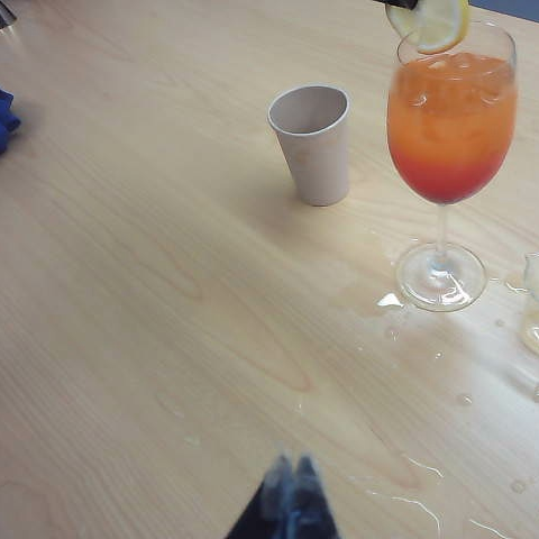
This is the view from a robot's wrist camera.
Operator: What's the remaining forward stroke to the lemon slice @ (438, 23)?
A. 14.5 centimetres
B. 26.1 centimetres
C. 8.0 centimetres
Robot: B. 26.1 centimetres
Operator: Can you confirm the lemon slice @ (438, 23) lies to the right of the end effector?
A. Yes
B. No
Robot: A. Yes
